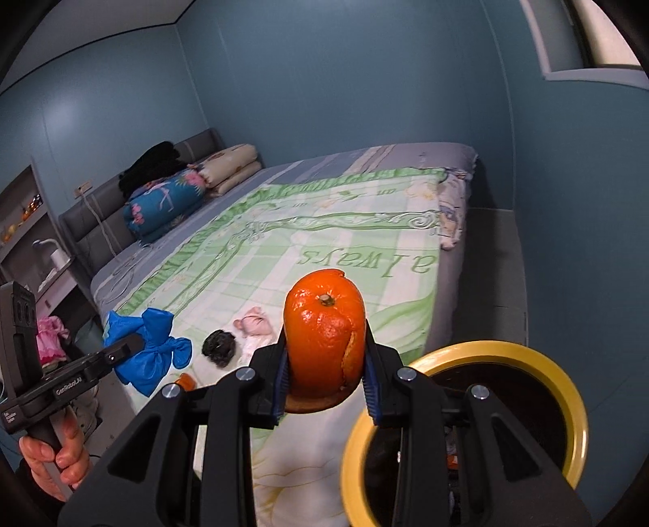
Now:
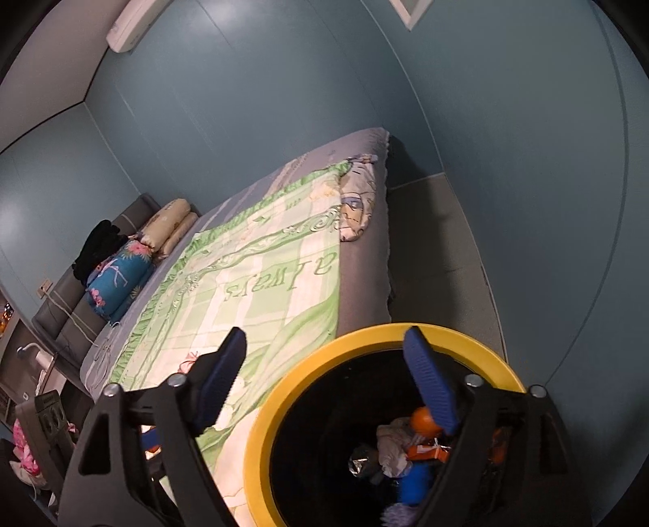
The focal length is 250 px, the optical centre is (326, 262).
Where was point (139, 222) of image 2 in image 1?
[200, 154]
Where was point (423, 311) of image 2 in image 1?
[464, 334]
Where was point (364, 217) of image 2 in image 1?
[457, 231]
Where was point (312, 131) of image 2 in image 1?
[406, 126]
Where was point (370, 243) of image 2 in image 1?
[456, 258]
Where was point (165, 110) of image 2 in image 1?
[261, 55]
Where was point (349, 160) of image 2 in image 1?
[446, 170]
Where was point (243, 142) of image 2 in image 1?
[333, 112]
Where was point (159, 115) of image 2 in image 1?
[254, 59]
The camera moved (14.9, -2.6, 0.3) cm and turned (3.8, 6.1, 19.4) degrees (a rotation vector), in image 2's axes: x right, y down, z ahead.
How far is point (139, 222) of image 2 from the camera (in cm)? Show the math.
In image 1: (200, 154)
Lens distortion: too large to triangulate
Estimated depth ≈ 201.3 cm
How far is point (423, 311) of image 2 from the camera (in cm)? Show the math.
In image 1: (464, 334)
Lens distortion: too large to triangulate
Estimated depth ≈ 85.3 cm
